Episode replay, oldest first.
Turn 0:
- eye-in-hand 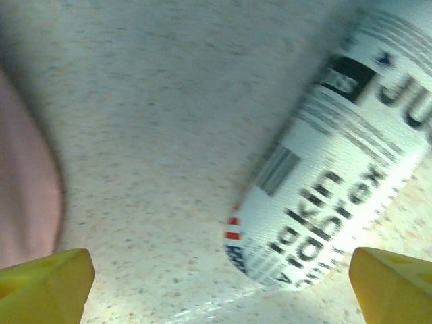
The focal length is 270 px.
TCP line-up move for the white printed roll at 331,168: right: 0.05 m / up: 0.02 m
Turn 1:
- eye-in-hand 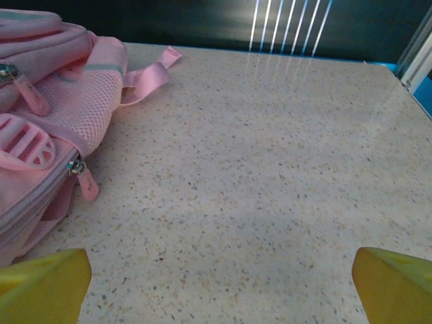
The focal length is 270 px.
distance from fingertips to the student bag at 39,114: 0.19 m
